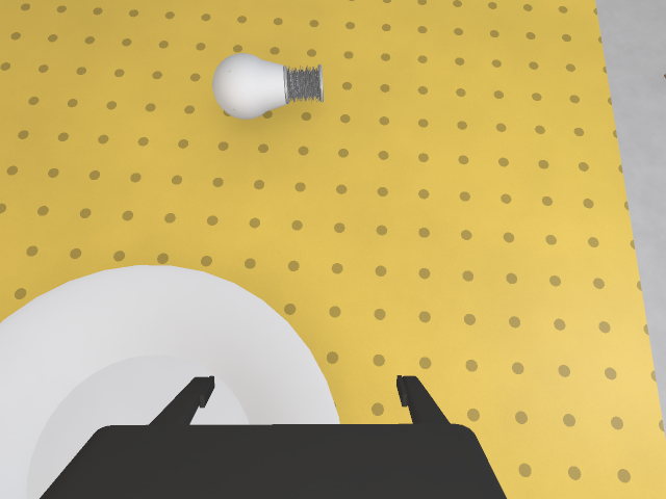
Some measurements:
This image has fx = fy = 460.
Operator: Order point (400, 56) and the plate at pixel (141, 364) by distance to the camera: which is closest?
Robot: It looks like the plate at pixel (141, 364) is nearer.
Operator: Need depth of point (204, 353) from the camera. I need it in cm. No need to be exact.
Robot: Maybe 18 cm.
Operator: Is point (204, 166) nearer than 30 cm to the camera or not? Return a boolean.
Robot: True
